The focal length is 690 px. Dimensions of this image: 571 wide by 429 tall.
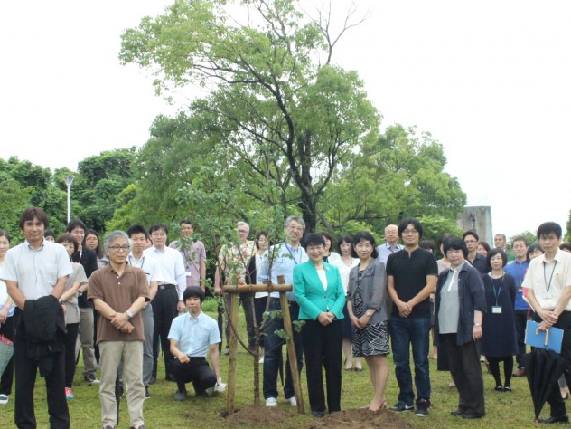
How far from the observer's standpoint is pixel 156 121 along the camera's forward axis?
78.3 feet

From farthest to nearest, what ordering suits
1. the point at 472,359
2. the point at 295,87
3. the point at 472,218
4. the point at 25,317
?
the point at 472,218
the point at 295,87
the point at 472,359
the point at 25,317

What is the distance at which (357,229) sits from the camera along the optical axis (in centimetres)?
2430

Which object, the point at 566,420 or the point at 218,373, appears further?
the point at 218,373

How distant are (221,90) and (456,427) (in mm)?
18392

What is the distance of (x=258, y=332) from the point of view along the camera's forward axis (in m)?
6.70

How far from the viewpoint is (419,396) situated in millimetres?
6643

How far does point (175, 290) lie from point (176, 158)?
14.3 meters

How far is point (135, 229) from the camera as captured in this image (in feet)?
25.5

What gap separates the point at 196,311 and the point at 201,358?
51 cm

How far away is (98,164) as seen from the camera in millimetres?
52159

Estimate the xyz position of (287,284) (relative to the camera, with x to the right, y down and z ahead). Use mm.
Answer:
(21, 670, 6611)

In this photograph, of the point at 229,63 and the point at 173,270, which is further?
the point at 229,63

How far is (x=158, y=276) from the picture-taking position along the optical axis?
26.0 feet

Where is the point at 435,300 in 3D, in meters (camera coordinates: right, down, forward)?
(1.54, 0.88, 7.10)

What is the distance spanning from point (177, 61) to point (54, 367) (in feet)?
55.7

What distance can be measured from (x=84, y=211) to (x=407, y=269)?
44.6 meters

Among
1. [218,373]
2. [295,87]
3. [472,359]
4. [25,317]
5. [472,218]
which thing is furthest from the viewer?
[472,218]

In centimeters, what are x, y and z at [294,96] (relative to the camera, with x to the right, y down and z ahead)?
(27, -380, 2240)

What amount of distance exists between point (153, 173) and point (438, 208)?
18217 mm

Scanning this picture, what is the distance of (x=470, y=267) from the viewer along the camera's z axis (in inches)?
264

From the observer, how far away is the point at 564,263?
6.10 meters
